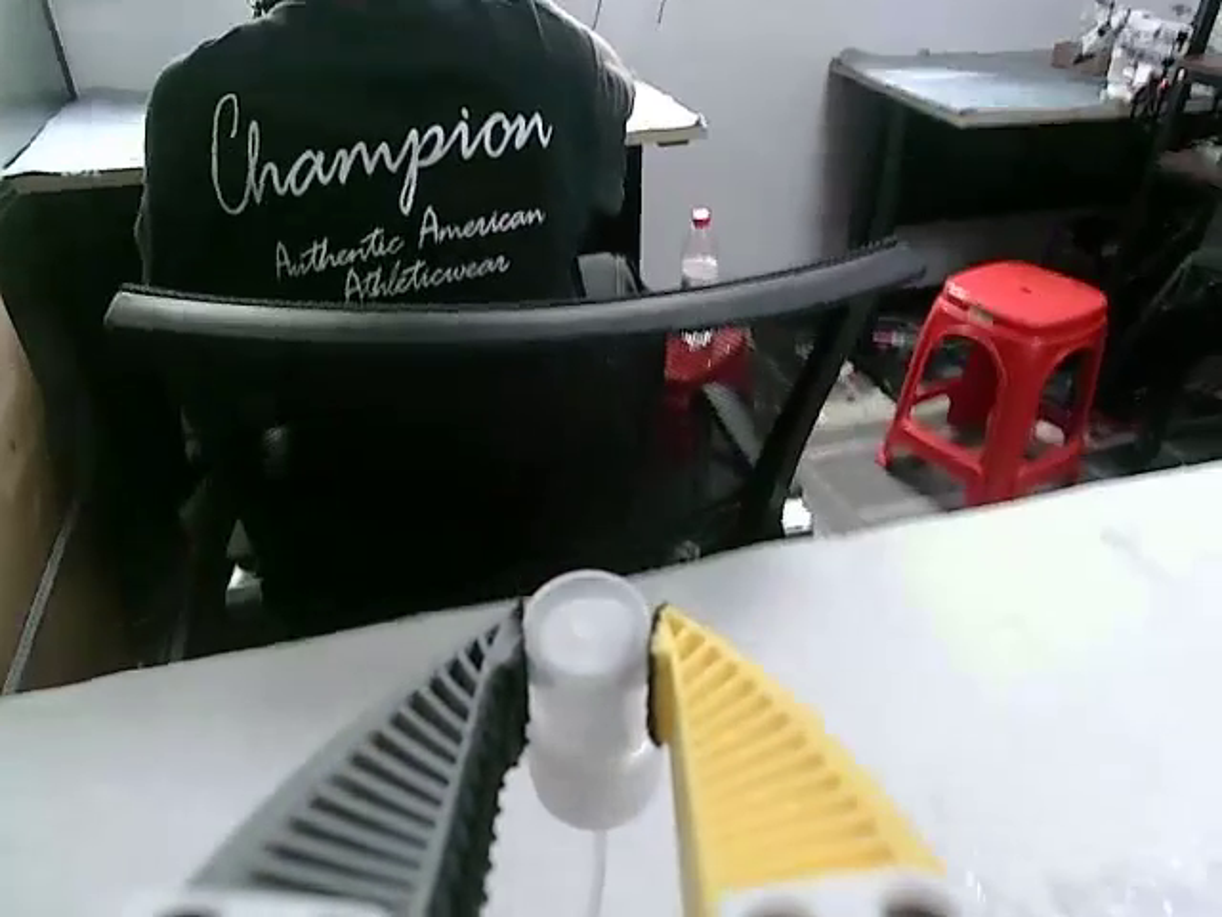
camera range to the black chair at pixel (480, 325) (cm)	45.7
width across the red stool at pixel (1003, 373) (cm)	39.0
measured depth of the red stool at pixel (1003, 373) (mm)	1624
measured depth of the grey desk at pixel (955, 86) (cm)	185.7
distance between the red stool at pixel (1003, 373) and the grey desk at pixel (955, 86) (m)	0.680
